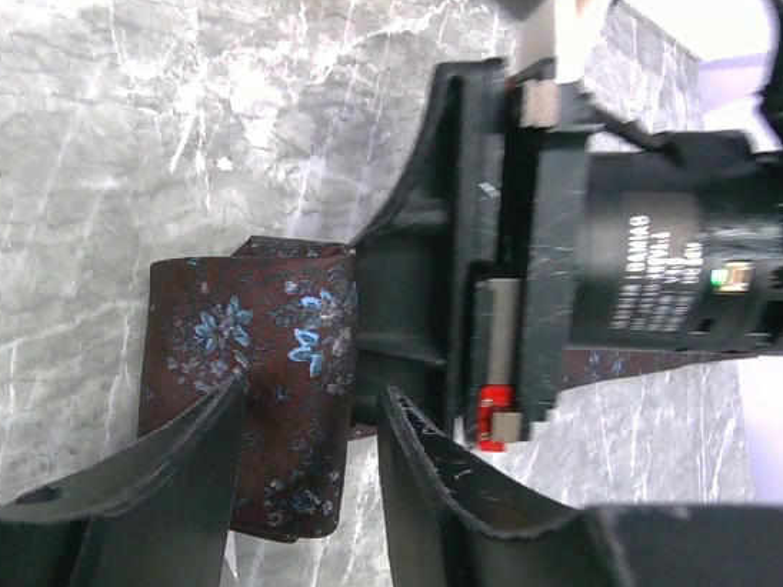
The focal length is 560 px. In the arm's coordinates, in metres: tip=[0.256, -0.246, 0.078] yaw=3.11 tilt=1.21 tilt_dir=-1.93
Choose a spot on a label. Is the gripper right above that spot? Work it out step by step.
Label: pixel (662, 254)
Spot straight below the gripper: (308, 397)
Error right in the image ≈ 0.051 m
Error up in the image ≈ 0.034 m
Image right, in the arm's axes = (cos(yaw), sin(yaw)) = (cos(3.11), sin(3.11)) = (-1.000, 0.032)
Image up, in the arm's axes = (-sin(yaw), cos(yaw)) = (-0.032, -1.000)
Move = error right × image right + error up × image up = 0.051 × (-1.000, 0.032) + 0.034 × (-0.032, -1.000) = (-0.052, -0.032) m
New position = tip + move = (0.256, -0.246) + (-0.052, -0.032) = (0.204, -0.278) m
Length of the move = √((-0.052)² + (-0.032)²) = 0.061 m
Lined up (within 0.02 m)? 0.061 ≥ 0.02, so no
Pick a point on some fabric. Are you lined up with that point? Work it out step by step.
Fabric: pixel (265, 316)
Spot straight below the gripper: (308, 397)
Error right in the image ≈ -0.012 m
Error up in the image ≈ 0.022 m
Image right, in the arm's axes = (cos(yaw), sin(yaw)) = (cos(3.11), sin(3.11)) = (-1.000, 0.032)
Image up, in the arm's axes = (-sin(yaw), cos(yaw)) = (-0.032, -1.000)
Move = error right × image right + error up × image up = -0.012 × (-1.000, 0.032) + 0.022 × (-0.032, -1.000) = (0.011, -0.022) m
New position = tip + move = (0.256, -0.246) + (0.011, -0.022) = (0.267, -0.268) m
Length of the move = √(0.011² + (-0.022)²) = 0.025 m
Lined up (within 0.02 m)? 0.025 ≥ 0.02, so no
